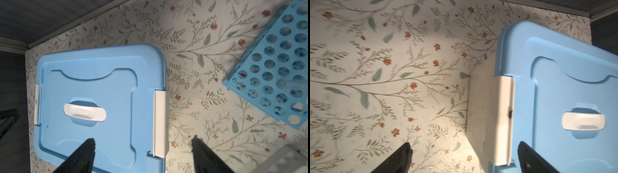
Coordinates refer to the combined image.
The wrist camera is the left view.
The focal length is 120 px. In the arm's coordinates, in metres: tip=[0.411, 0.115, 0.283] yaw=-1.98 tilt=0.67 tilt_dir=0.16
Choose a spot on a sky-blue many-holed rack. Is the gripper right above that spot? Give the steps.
Sky-blue many-holed rack: pixel (284, 60)
Going straight down, the gripper lands at: (166, 116)
Error right in the image ~ 0.197 m
Error up in the image ~ 0.088 m
Image right, in the arm's axes = (cos(yaw), sin(yaw)) = (cos(-1.98), sin(-1.98)) = (-0.398, -0.917)
Image up, in the arm's axes = (-sin(yaw), cos(yaw)) = (0.917, -0.398)
Move = error right * image right + error up * image up = 0.197 * (-0.398, -0.917) + 0.088 * (0.917, -0.398) = (0.002, -0.216) m
Target = tip + move = (0.411, 0.115) + (0.002, -0.216) = (0.413, -0.101) m
Distance to move = sqrt(0.002**2 + (-0.216)**2) = 0.216 m
Lined up (within 0.02 m)? 0.216 >= 0.02, so no
